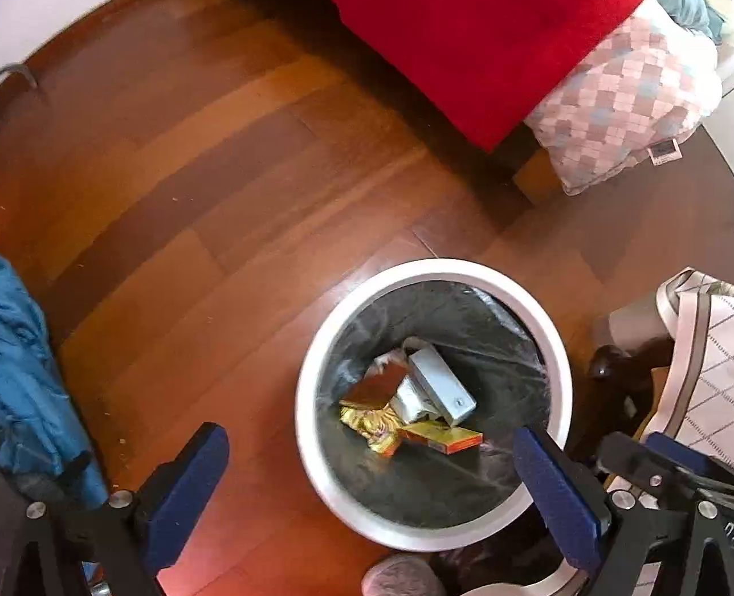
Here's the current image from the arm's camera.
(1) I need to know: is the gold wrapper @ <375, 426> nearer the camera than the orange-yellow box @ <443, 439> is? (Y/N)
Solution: N.
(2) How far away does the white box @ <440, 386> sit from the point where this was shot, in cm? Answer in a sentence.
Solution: In camera coordinates, the white box @ <440, 386> has a depth of 43.0 cm.
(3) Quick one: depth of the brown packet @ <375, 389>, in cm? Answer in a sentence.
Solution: From where the picture was taken, the brown packet @ <375, 389> is about 42.5 cm away.
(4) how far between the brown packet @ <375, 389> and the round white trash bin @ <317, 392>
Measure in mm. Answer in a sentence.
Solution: Between the brown packet @ <375, 389> and the round white trash bin @ <317, 392>, the distance is 185 mm.
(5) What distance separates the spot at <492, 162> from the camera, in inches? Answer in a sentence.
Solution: Along the camera's viewing axis, the spot at <492, 162> is 26.6 in out.
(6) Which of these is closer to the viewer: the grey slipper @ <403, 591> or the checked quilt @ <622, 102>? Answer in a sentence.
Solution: Of the grey slipper @ <403, 591> and the checked quilt @ <622, 102>, the camera is closer to the checked quilt.
